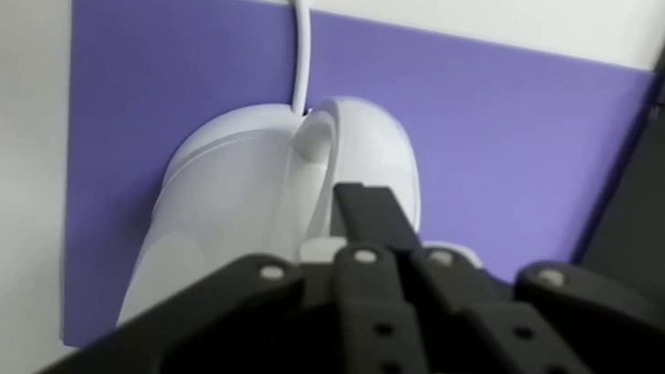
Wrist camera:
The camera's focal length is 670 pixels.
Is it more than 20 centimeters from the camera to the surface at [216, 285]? No.
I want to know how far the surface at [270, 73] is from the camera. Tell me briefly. Around 34.4 centimeters.
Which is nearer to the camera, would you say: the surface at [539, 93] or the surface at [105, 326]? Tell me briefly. I'd say the surface at [539, 93].
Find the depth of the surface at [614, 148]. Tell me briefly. Roughly 37.1 centimeters from the viewpoint.
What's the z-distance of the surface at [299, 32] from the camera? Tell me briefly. About 33.2 centimeters from the camera.
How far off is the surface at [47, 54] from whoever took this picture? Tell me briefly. The surface at [47, 54] sits about 33.9 centimeters away.
